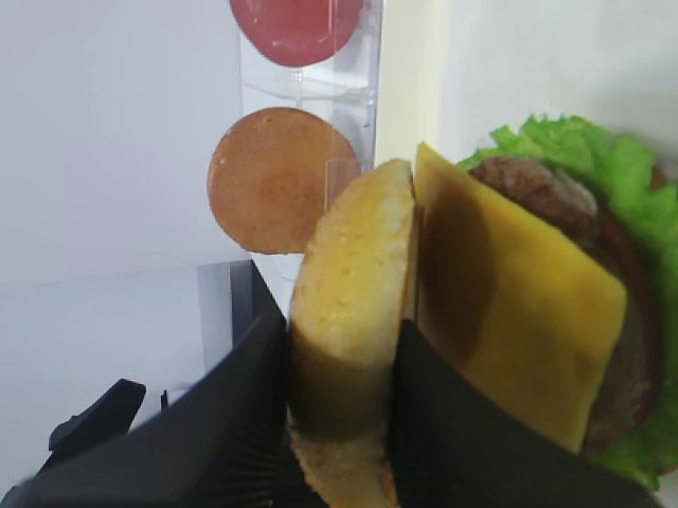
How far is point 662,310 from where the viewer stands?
0.409ft

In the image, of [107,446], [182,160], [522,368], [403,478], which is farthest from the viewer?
[182,160]

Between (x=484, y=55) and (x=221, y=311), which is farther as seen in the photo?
(x=221, y=311)

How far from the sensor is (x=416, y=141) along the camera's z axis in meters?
0.259

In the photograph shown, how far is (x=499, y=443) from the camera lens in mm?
68

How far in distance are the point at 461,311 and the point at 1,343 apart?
4.680 ft

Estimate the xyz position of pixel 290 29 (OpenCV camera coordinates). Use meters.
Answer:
(-0.030, -0.122, 0.304)

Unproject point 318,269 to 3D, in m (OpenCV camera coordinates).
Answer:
(-0.005, 0.007, 0.117)

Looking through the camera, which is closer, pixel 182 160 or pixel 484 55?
pixel 484 55

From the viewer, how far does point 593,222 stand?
0.128m

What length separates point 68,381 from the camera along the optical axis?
135.6 cm

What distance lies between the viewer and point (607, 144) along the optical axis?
13.4cm

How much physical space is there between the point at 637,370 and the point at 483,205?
53 millimetres

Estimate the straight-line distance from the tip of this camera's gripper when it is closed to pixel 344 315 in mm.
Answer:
16

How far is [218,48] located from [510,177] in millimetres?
670

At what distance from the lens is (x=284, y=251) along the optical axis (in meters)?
0.339

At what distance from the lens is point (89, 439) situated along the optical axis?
1.282 ft

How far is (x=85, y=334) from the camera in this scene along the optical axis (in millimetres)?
1343

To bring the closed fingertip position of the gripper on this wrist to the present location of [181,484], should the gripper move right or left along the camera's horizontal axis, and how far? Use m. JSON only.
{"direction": "left", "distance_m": 0.016}

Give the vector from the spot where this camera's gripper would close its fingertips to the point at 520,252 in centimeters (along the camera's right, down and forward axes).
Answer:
(4.4, -2.2, 0.5)

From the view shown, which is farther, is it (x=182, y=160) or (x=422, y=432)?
(x=182, y=160)

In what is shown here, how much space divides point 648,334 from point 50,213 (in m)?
0.736

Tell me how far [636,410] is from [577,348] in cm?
3.0

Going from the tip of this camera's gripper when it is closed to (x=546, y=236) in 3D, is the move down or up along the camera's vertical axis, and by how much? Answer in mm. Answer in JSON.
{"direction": "up", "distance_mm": 26}

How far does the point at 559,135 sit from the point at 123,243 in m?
0.701

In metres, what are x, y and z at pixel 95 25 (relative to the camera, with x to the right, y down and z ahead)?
(-0.312, -0.270, 0.662)

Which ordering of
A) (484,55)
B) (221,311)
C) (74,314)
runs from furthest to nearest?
(74,314) → (221,311) → (484,55)
